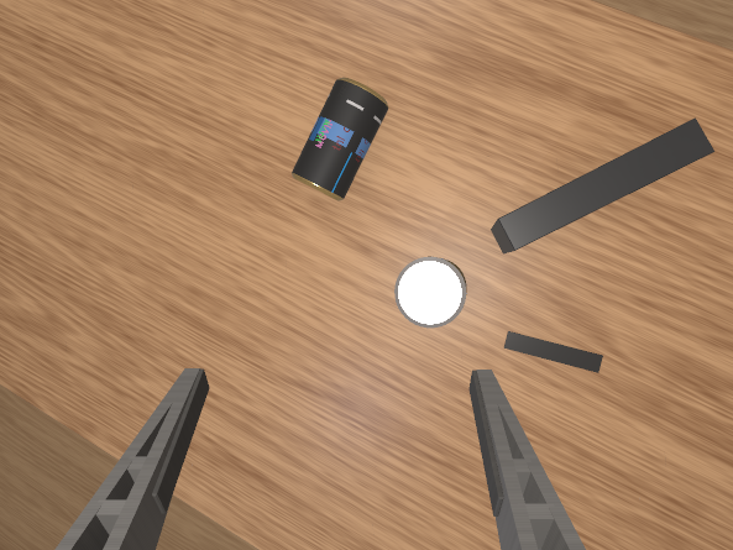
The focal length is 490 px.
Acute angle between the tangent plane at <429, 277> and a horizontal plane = 0°
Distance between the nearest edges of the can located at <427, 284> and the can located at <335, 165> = 0.112 m
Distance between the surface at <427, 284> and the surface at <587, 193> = 0.156 m
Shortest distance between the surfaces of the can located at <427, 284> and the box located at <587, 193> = 0.050 m
